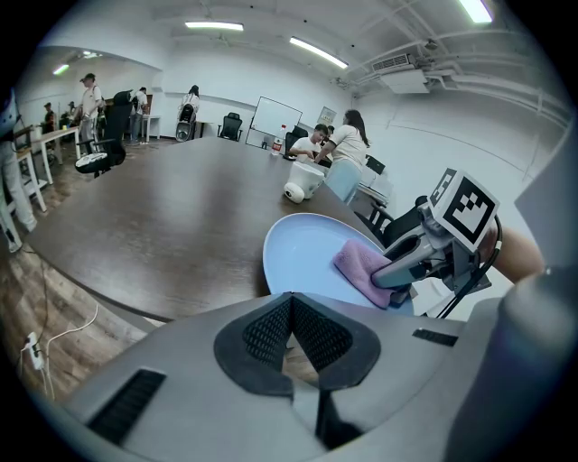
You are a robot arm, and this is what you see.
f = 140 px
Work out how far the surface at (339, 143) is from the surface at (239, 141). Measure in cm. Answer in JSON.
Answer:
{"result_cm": 349.4}
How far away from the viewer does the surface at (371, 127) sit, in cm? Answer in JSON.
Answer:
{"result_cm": 274.5}
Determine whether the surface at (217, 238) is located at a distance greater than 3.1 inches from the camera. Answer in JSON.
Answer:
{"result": true}
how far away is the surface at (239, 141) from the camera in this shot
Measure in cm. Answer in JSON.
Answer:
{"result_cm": 350.4}
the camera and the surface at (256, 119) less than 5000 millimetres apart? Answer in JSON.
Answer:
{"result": true}
